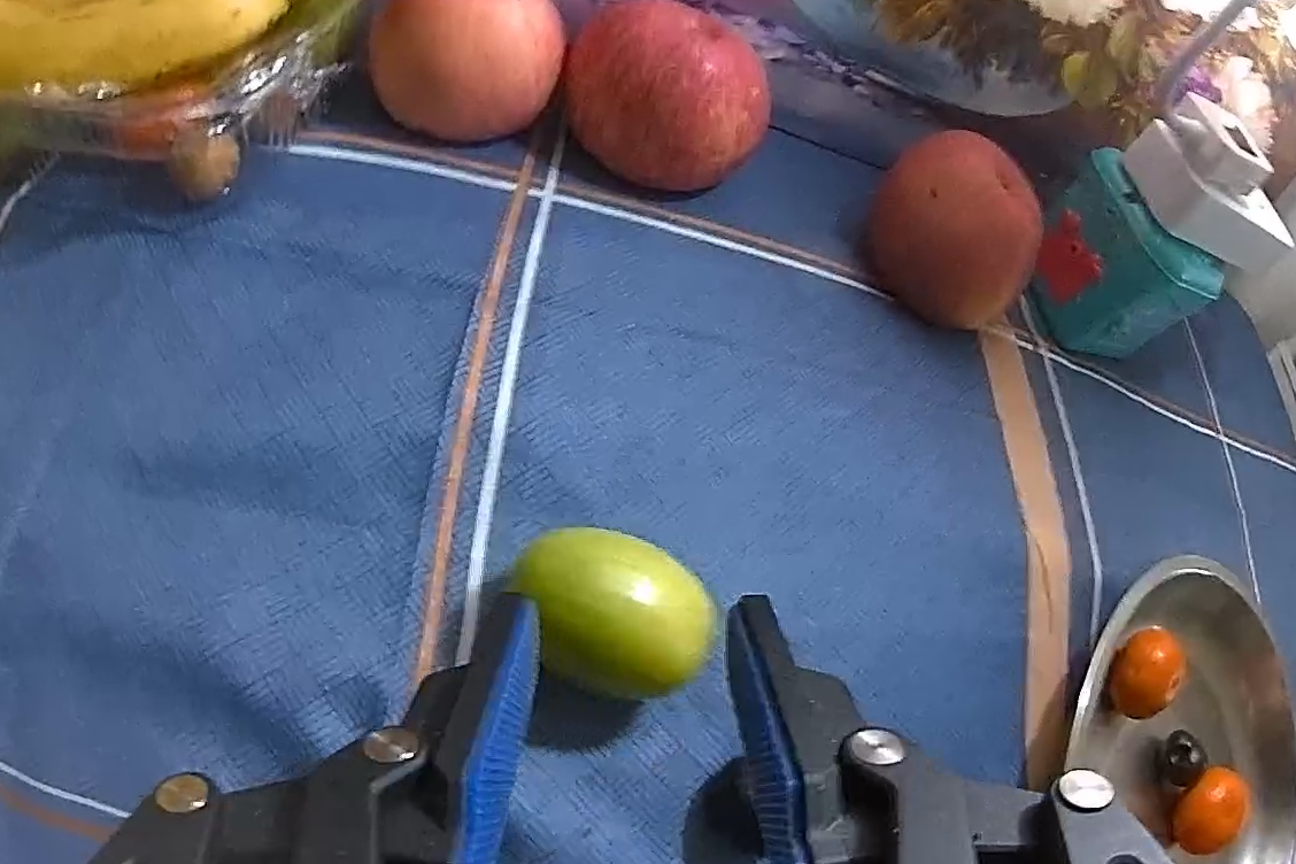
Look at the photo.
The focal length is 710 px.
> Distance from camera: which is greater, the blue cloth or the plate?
My answer is the plate.
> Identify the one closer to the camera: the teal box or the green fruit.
Should be the green fruit.
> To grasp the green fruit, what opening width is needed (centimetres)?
Somewhere near 4.8 centimetres.
